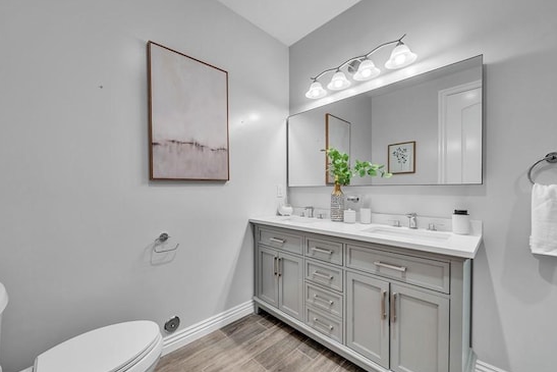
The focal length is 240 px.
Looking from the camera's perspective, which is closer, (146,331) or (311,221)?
(146,331)

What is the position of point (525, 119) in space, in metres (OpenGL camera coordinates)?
(1.29, 0.34, -1.35)

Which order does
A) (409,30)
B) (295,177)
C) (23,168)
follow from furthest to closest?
(295,177), (409,30), (23,168)

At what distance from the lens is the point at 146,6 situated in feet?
5.03

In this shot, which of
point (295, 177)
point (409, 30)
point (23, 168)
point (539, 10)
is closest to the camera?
point (23, 168)

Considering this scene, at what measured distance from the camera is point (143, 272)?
1.49 meters

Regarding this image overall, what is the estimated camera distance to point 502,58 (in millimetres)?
1414

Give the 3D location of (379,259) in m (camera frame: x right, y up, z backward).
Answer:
(0.55, -0.41, -1.36)

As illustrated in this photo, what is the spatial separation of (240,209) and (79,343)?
4.23 ft

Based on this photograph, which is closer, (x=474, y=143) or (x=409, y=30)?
(x=474, y=143)

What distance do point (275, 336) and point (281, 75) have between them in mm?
2345

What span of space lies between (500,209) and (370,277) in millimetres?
806

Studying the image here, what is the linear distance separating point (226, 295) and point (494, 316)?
175cm

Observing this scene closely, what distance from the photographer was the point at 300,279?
1.75 metres

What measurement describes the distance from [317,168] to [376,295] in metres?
1.21

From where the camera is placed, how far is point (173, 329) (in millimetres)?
1619

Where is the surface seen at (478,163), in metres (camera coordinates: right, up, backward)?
(1.14, 0.13, -1.46)

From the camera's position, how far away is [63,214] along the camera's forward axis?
1.20 m

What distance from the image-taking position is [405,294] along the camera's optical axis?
4.16 ft

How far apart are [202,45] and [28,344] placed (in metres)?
2.09

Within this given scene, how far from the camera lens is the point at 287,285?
1843 millimetres

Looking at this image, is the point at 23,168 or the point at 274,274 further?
the point at 274,274

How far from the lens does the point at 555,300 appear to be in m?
1.26
